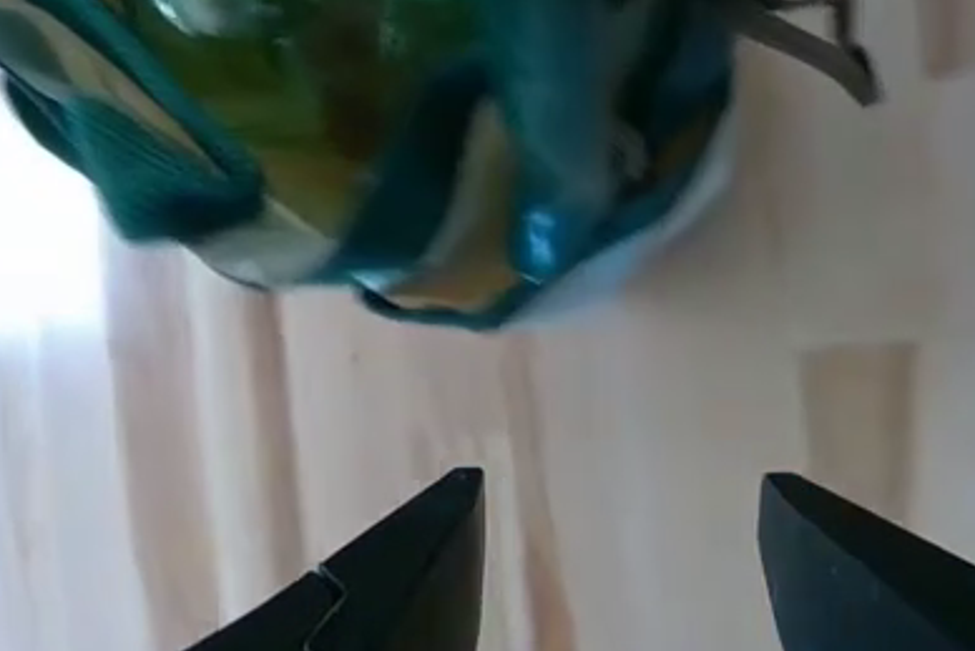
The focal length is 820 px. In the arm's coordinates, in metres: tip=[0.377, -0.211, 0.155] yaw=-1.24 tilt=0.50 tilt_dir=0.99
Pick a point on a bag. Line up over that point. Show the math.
Bag: pixel (307, 119)
Going straight down, the gripper lands at: (735, 458)
Error right in the image ≈ -0.066 m
Error up in the image ≈ 0.070 m
Image right, in the arm's axes = (cos(yaw), sin(yaw)) = (cos(-1.24), sin(-1.24)) = (0.325, -0.946)
Image up, in the arm's axes = (-sin(yaw), cos(yaw)) = (0.946, 0.325)
Move = error right * image right + error up * image up = -0.066 * (0.325, -0.946) + 0.070 * (0.946, 0.325) = (0.045, 0.085) m
Target = tip + move = (0.377, -0.211) + (0.045, 0.085) = (0.422, -0.126) m
Distance to move = sqrt(0.045^2 + 0.085^2) = 0.096 m
Lined up before moving (within 0.02 m)? 0.096 >= 0.02, so no
